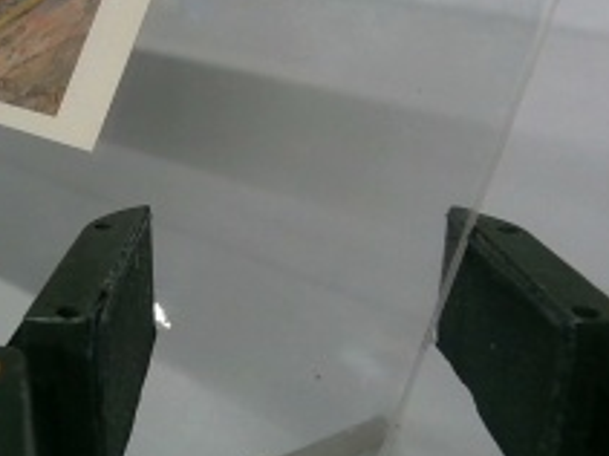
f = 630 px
Prompt: What distance separates the surface at (486,362) from the camera?
Response: About 94 millimetres.

Prompt: What depth would a depth sensor at the camera report for the sheet at (330,88)?
Response: About 228 millimetres.

Prompt: Find the depth of the surface at (538,148).
Response: About 199 millimetres.

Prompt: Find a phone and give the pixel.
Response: I don't see the phone anywhere in the frame.

